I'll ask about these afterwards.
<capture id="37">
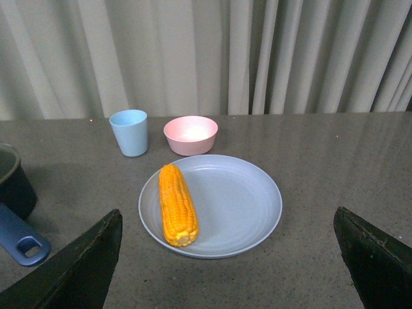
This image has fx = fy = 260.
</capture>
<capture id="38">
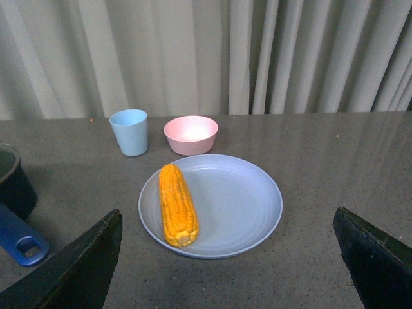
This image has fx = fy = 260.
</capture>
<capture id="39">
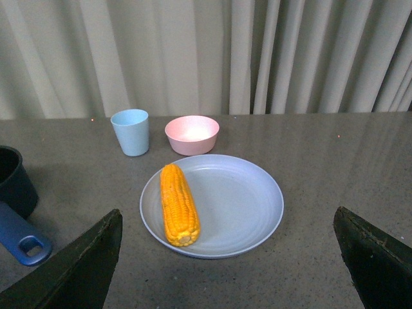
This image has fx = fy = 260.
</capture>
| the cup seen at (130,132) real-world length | 4.0 inches |
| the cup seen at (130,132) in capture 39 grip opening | 2.6 inches |
